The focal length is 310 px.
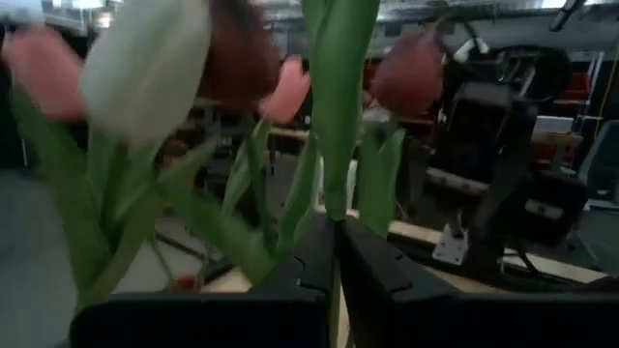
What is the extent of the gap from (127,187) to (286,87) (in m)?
0.137

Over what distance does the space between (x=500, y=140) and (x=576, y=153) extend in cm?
251.1

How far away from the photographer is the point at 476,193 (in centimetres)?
28.0

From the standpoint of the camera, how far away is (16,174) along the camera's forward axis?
3.498m

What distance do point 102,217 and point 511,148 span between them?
304 millimetres

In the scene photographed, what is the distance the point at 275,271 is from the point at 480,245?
1.899ft

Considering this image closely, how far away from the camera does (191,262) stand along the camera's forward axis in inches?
80.27

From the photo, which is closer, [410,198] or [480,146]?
[410,198]

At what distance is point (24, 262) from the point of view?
1.904 meters

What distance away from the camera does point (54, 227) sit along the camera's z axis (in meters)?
2.378

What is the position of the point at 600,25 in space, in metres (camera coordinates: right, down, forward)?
(3.085, -1.616, 3.325)

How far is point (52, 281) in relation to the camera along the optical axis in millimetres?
1748

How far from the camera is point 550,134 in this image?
196.3cm

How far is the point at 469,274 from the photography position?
0.540 m

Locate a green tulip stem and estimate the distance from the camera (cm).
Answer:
(333,115), 9.1 cm

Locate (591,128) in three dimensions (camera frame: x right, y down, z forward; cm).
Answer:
(189.0, -32.8, 209.2)

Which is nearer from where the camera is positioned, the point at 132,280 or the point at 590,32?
the point at 132,280

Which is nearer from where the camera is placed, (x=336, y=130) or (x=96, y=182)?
(x=336, y=130)
